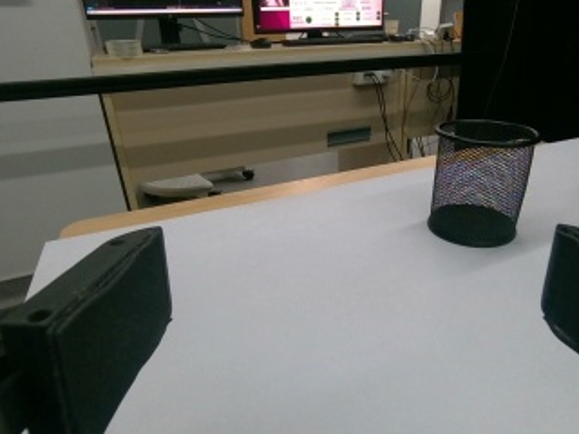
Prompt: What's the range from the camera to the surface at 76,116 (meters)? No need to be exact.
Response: around 1.25 m

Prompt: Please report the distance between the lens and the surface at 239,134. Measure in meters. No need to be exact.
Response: around 1.50 m

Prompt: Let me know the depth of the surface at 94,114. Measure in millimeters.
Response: around 1268 mm

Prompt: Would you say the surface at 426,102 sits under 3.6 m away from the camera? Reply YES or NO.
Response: YES

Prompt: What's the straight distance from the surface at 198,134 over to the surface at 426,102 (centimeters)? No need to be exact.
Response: around 101 cm

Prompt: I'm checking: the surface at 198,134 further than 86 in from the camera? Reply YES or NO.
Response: NO

